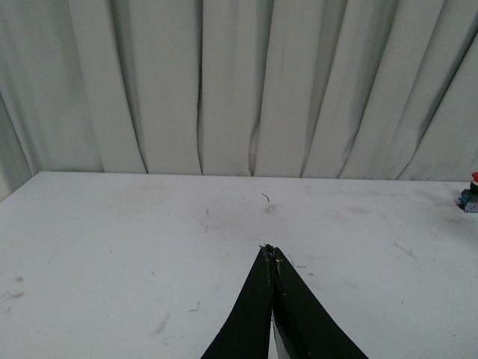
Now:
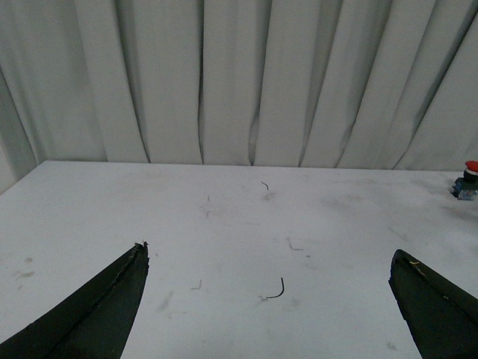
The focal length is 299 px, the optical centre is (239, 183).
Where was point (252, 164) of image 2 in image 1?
[252, 174]
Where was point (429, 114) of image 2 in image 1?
[433, 124]
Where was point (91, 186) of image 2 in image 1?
[87, 199]
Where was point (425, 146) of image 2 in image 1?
[429, 156]
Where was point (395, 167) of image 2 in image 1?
[399, 177]
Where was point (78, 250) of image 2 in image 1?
[72, 268]
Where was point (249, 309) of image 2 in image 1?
hidden
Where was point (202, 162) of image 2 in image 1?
[201, 173]
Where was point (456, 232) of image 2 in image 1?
[464, 247]
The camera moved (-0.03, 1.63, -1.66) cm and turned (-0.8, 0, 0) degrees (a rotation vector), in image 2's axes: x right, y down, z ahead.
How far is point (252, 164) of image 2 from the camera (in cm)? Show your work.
Same point in image 1: (252, 174)
Lens distortion: small
Without the rotation = (252, 174) rotated by (0.8, 0, 0) degrees = (252, 170)
Shift in y = 170 - 164 = 6 px, too small to triangulate
Depth by eye ~ 70.0 cm
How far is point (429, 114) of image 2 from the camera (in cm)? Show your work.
Same point in image 1: (433, 124)
Lens distortion: small
Without the rotation = (433, 124) rotated by (0.8, 0, 0) degrees = (434, 120)
Shift in y = 120 - 114 = 6 px, too small to triangulate
Depth by eye ~ 61.3 cm
